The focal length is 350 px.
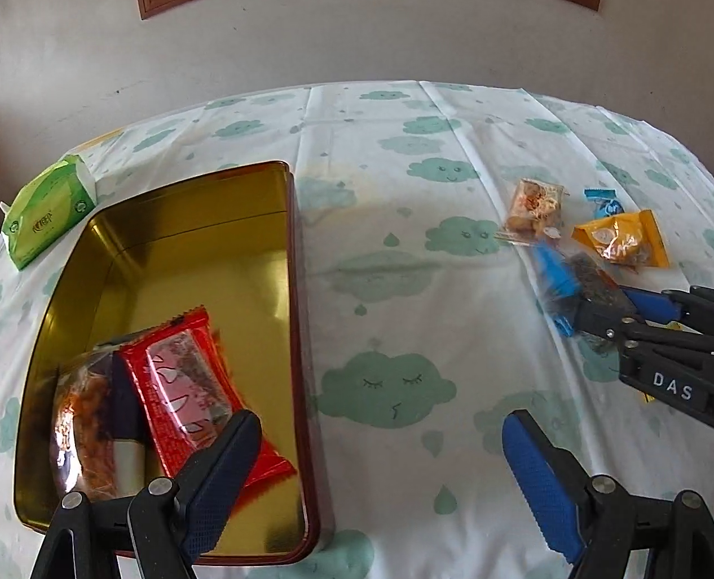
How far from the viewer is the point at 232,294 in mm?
225

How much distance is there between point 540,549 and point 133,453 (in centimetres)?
21.5

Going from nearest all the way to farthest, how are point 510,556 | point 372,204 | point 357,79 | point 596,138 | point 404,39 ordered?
point 510,556, point 372,204, point 596,138, point 404,39, point 357,79

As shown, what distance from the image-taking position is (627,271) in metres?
0.22

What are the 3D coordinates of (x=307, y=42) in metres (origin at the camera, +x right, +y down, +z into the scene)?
(-0.174, -0.806, 0.914)

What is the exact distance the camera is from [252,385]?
7.21 inches

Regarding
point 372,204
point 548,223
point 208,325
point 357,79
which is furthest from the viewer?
point 357,79

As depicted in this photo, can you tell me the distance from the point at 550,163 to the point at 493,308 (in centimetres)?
22.9

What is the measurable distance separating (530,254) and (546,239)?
0.058 feet

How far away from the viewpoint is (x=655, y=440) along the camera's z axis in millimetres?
139

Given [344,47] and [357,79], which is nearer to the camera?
[344,47]

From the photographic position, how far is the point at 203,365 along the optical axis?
0.14 meters

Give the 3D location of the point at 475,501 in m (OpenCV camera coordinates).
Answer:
(0.055, 0.101, 0.137)

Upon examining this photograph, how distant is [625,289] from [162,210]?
340mm

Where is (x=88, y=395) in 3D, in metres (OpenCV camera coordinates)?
(-0.148, 0.053, 0.142)

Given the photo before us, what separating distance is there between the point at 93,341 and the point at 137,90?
4.130 feet

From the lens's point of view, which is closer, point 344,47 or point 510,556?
point 510,556

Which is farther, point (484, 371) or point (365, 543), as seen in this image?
point (484, 371)

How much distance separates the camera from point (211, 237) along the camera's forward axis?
26.1 centimetres

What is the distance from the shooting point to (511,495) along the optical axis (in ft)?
0.45

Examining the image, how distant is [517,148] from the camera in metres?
0.34

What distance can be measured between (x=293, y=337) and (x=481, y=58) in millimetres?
1224

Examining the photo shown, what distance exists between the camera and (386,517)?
13.6 cm
